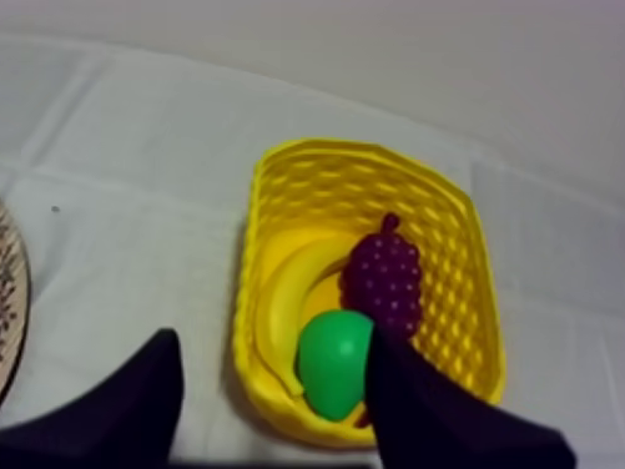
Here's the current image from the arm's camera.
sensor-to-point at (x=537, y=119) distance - 55 cm
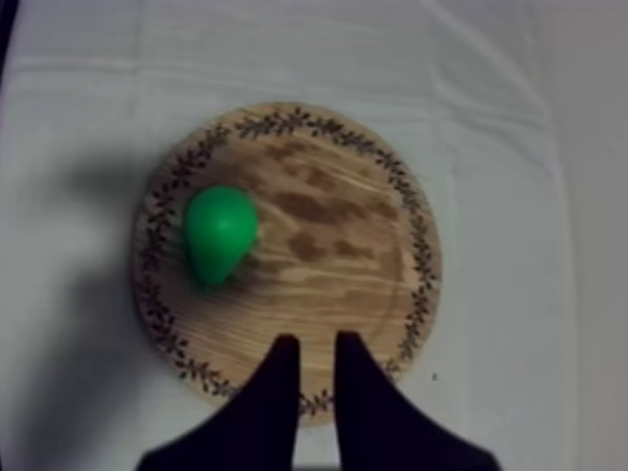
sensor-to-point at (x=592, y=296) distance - 57 cm
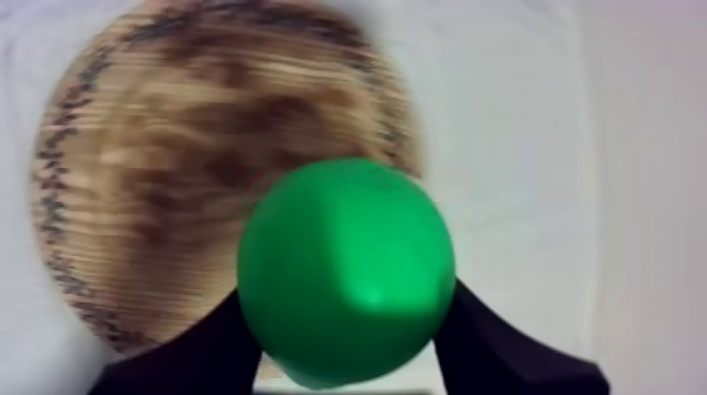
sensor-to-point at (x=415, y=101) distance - 33 cm
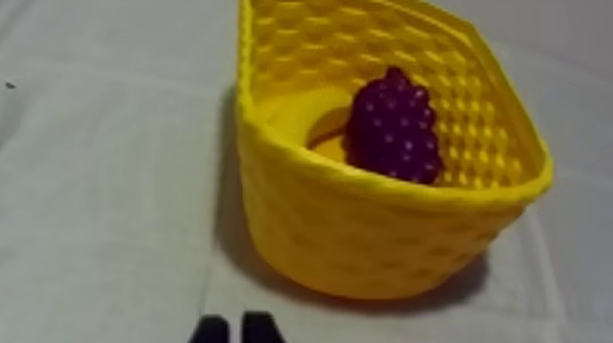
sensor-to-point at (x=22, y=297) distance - 29 cm
